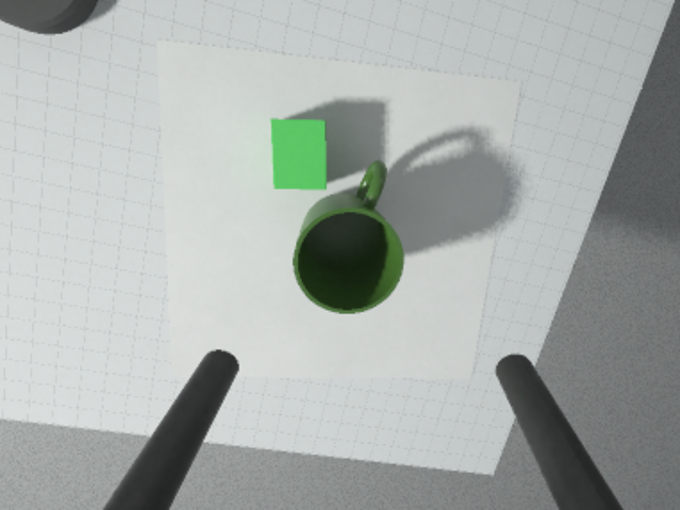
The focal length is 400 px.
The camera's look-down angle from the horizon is 73°.
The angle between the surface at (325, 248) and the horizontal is 0°.
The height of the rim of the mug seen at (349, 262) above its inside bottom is 9 cm.
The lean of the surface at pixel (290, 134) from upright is 90°.
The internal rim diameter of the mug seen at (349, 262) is 7 cm.
